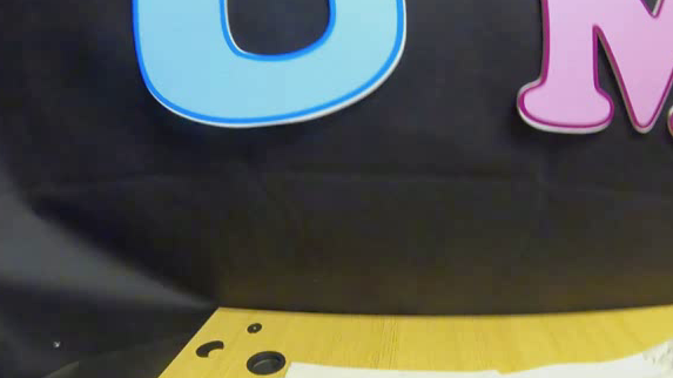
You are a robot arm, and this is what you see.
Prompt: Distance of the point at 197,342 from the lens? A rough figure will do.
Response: The depth is 48 centimeters.

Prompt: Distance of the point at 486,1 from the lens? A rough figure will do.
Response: The depth is 30 centimeters.

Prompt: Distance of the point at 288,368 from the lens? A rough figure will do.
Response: The depth is 41 centimeters.

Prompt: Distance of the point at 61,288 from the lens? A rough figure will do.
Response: The depth is 47 centimeters.

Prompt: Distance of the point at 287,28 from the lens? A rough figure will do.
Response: The depth is 34 centimeters.

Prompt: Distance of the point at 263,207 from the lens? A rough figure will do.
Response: The depth is 44 centimeters.

